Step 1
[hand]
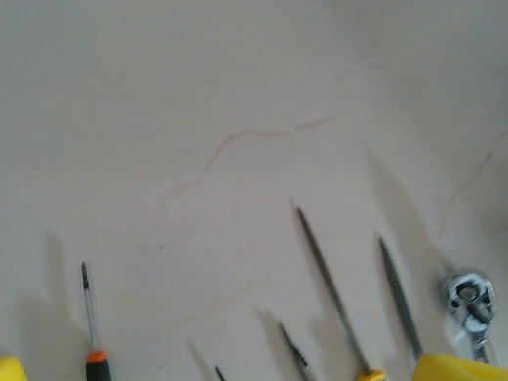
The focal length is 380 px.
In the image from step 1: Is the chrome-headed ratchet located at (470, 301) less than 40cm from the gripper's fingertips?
yes
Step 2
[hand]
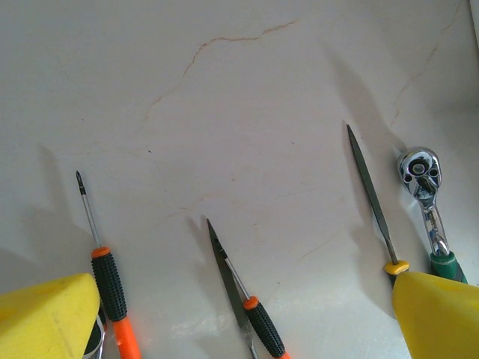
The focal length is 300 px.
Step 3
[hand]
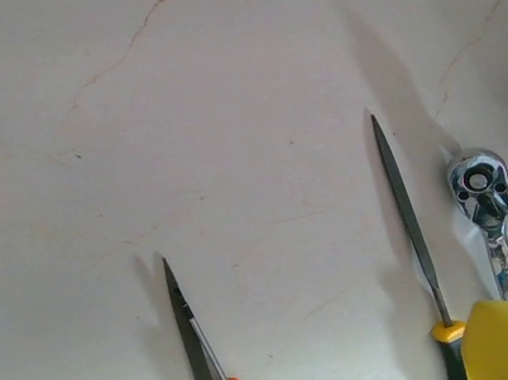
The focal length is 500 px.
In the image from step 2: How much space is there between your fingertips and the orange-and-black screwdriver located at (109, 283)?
approx 12.3cm
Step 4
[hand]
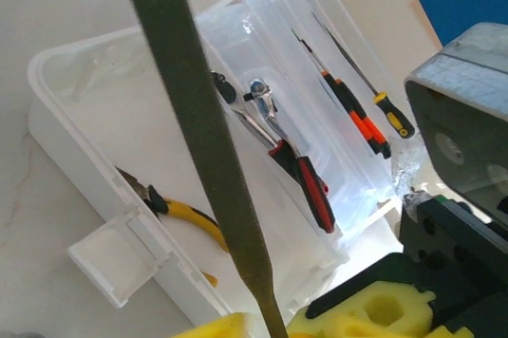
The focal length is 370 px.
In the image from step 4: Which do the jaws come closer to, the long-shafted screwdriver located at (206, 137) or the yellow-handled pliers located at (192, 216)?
The long-shafted screwdriver is closer.
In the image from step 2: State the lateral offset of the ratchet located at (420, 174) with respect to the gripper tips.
Roughly 13.2cm right for the ratchet located at (420, 174).
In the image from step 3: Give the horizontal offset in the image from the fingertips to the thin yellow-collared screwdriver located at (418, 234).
Looks like 10.7cm right.
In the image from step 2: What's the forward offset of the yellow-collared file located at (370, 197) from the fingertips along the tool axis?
12.9cm ahead.
